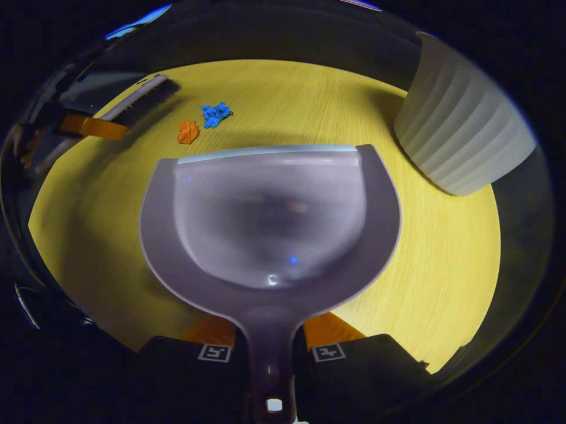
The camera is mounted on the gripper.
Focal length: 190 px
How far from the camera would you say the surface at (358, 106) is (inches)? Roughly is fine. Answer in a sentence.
From where the picture was taken, the surface at (358, 106) is about 10 inches away.
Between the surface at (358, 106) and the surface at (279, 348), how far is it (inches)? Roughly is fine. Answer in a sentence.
In the real scene, the surface at (279, 348) and the surface at (358, 106) are separated by 14 inches, point to point.
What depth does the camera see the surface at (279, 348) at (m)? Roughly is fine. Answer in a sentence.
Looking through the camera, the surface at (279, 348) is about 0.07 metres away.
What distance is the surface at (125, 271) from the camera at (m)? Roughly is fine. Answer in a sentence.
The surface at (125, 271) lies at roughly 0.15 metres from the camera.
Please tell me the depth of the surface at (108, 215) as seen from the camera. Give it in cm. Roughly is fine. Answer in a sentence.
The range from the camera to the surface at (108, 215) is 18 centimetres.
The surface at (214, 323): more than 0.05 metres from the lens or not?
Yes.
